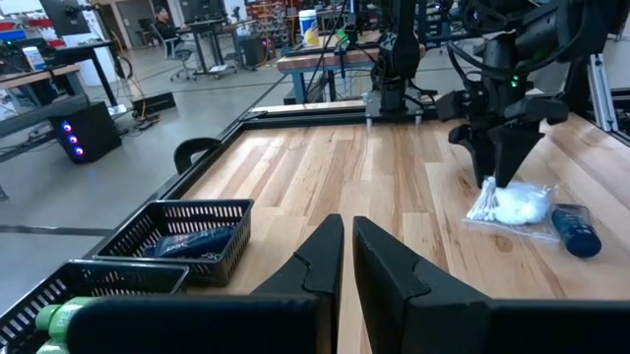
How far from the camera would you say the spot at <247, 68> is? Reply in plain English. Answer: The camera is separated from the spot at <247, 68> by 209.7 in.
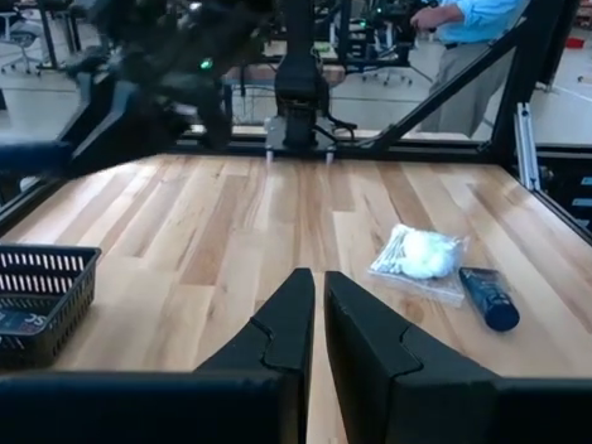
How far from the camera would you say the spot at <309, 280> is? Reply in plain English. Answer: The camera is separated from the spot at <309, 280> by 3.9 in.
